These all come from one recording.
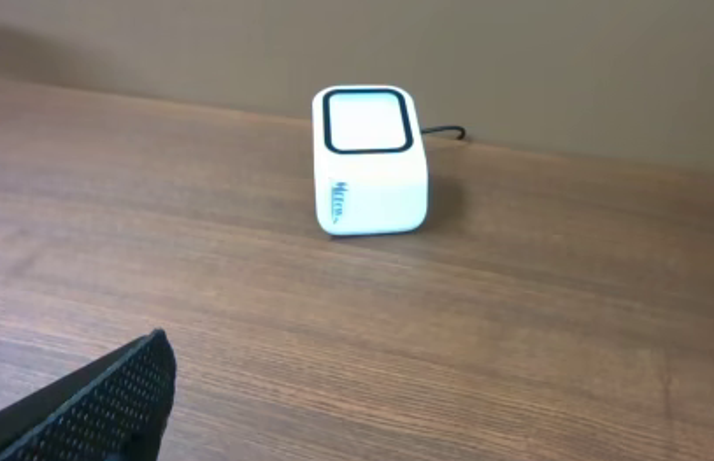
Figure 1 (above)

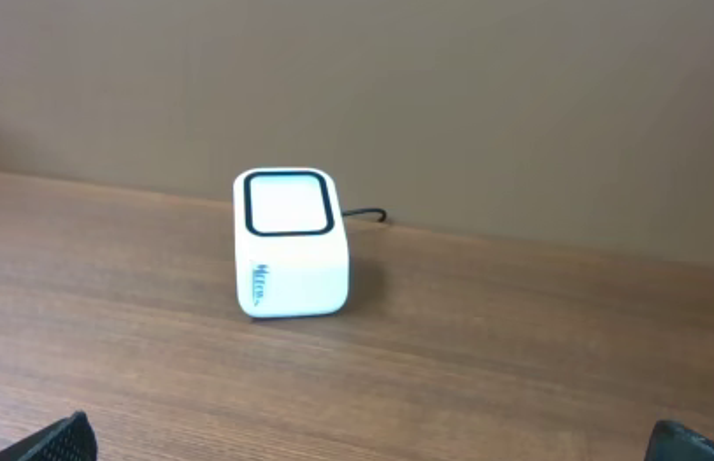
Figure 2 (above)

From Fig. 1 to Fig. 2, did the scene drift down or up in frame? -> down
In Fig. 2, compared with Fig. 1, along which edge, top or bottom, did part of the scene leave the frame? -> bottom
